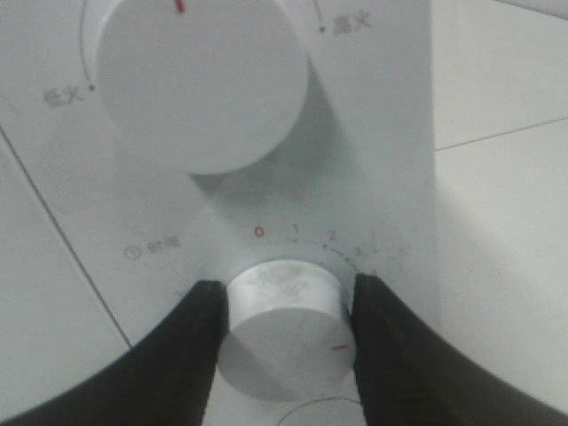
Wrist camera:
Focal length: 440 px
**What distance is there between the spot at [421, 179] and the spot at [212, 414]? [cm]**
10.3cm

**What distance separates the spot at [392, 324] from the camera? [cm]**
9.1cm

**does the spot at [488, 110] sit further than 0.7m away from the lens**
no

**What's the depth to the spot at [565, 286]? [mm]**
250mm

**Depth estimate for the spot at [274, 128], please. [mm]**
83mm

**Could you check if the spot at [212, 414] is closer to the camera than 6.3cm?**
no

